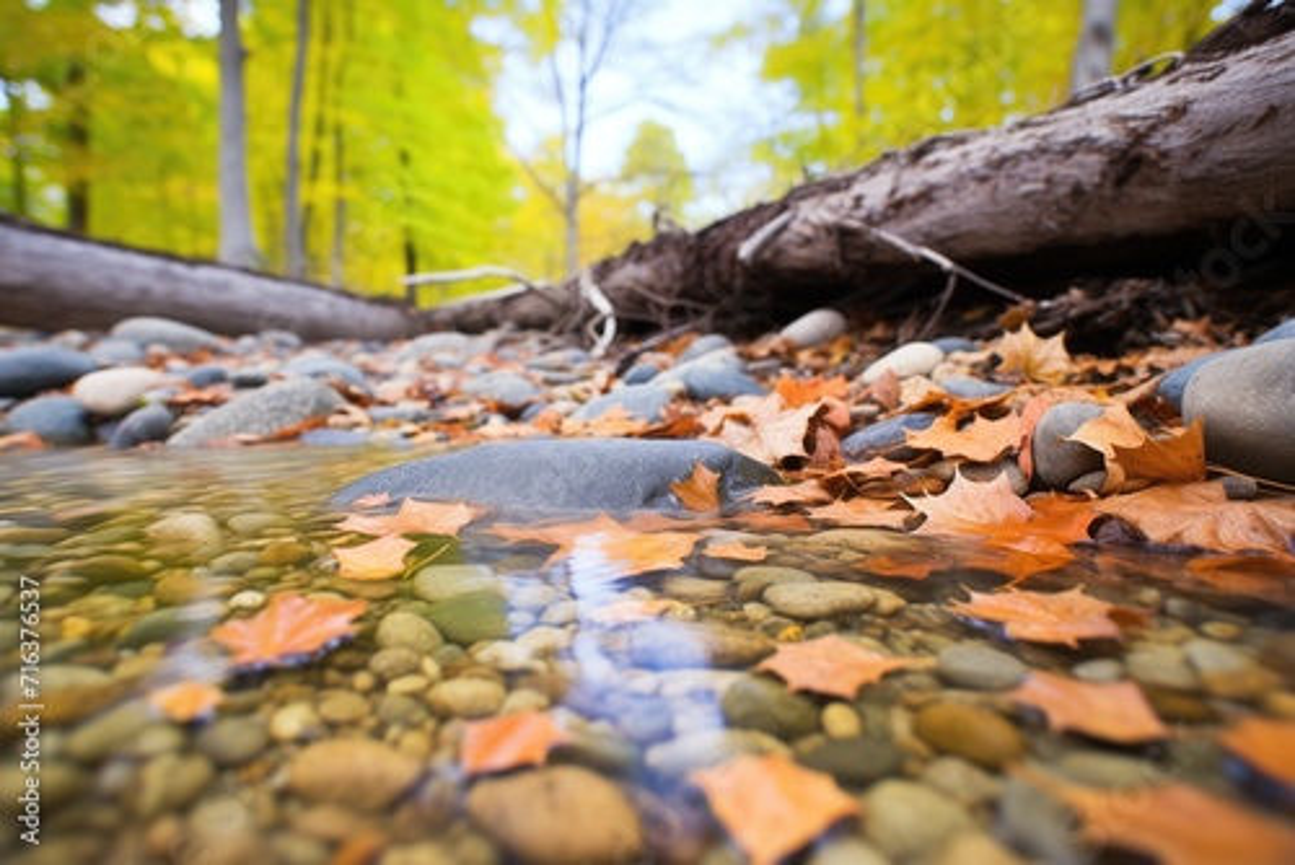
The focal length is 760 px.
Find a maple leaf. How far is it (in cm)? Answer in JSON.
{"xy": [832, 666], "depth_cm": 32.9}
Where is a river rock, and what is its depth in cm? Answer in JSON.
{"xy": [565, 475], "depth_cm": 61.2}
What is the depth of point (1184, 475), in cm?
49.3
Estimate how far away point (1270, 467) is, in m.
0.479
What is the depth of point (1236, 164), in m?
0.865
